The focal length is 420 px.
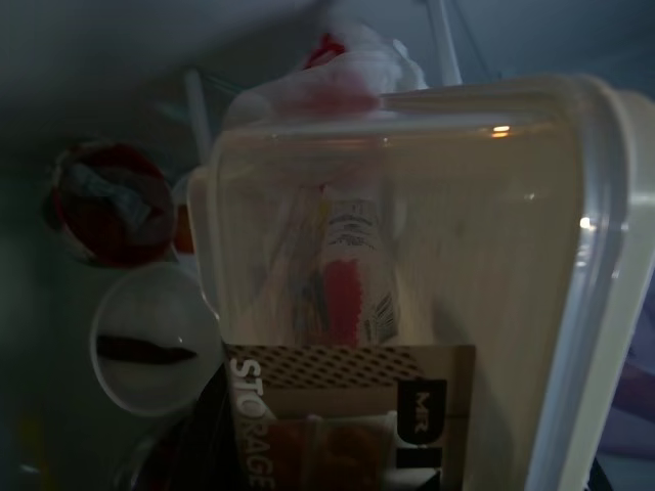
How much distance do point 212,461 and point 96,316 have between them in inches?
15.61

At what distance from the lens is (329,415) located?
0.200ft

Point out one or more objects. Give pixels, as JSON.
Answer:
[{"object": "clear plastic storage container", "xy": [410, 257]}]

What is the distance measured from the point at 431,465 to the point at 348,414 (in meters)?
0.015

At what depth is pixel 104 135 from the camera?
377 mm

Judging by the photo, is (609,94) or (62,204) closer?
(609,94)

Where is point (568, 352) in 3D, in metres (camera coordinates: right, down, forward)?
(0.036, 0.017, 0.061)

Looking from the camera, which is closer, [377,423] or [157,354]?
[377,423]

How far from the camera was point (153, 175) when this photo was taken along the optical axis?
0.418 meters

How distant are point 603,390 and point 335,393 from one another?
0.040 m

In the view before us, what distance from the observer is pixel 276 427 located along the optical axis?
62 millimetres

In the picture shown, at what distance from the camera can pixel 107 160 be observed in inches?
15.90

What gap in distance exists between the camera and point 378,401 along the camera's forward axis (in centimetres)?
6.0

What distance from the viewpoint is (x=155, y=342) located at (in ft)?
1.397

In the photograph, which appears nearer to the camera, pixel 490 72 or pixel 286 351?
pixel 286 351

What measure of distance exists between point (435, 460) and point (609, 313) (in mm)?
33

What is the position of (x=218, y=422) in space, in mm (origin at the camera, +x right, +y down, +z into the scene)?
(-18, 29, 66)

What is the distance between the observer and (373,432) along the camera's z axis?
6.1cm
